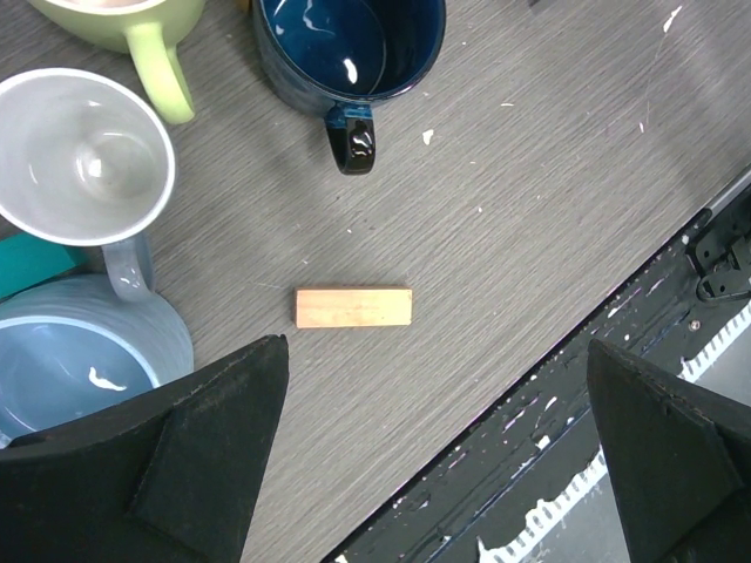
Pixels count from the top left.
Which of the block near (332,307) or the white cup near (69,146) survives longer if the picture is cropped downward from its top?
the block
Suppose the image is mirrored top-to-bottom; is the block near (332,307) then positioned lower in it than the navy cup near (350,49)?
no
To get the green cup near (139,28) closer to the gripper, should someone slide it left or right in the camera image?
right
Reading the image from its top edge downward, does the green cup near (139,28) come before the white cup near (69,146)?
yes
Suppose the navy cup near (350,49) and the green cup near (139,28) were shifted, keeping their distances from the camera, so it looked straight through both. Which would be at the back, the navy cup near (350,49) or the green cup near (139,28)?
the navy cup
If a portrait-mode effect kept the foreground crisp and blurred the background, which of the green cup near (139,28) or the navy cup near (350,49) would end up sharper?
the green cup
